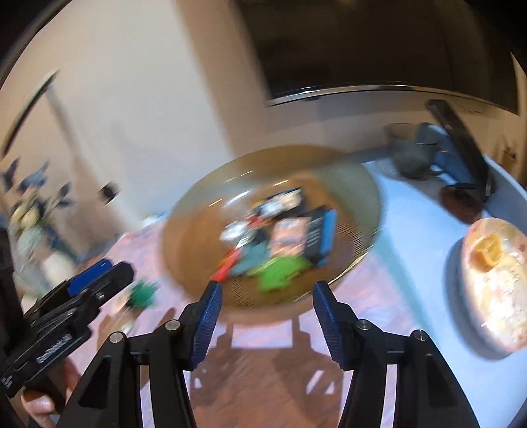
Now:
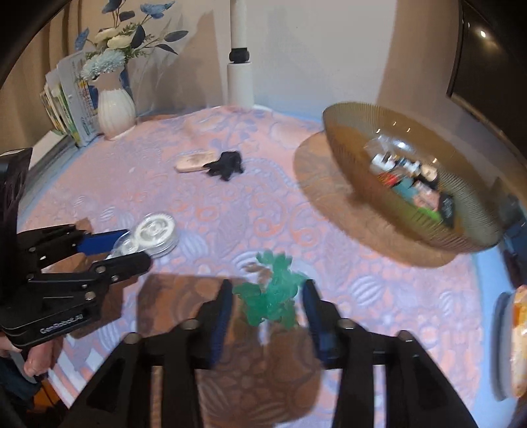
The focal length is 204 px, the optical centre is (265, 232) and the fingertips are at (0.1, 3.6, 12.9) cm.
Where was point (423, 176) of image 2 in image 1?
[285, 209]
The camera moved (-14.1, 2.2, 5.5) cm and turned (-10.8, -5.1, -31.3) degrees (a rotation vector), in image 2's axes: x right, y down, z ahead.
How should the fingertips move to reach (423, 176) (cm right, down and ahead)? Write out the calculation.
Same point in image 1: (285, 209)
Lens distortion: too large to triangulate
Estimated depth ≈ 20.5 cm
Right of the camera ≈ 21.2 cm
Down from the camera ≈ -7.6 cm
From the fingertips = (right, down, depth) - fingertips = (21.2, -7.6, 20.5) - (0.1, 3.6, 12.9) = (21.1, -11.2, 7.6) cm
Would closing now pinch that exact spot? no
